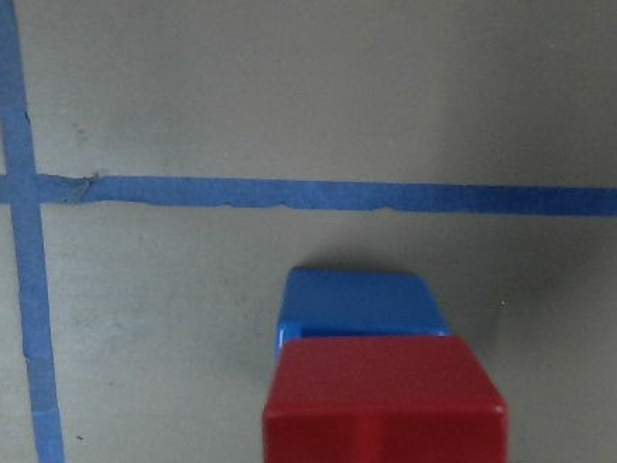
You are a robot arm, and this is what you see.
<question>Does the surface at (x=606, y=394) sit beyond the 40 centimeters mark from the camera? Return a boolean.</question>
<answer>False</answer>
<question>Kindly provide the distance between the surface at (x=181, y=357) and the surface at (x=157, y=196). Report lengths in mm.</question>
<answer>60 millimeters.</answer>
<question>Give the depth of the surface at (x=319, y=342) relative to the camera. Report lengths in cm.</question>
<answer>17.6 centimeters.</answer>
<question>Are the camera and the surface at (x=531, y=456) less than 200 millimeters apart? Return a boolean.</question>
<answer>False</answer>
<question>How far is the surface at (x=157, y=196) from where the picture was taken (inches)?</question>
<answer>8.8 inches.</answer>
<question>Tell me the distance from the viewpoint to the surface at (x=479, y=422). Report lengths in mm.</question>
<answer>135 millimeters.</answer>
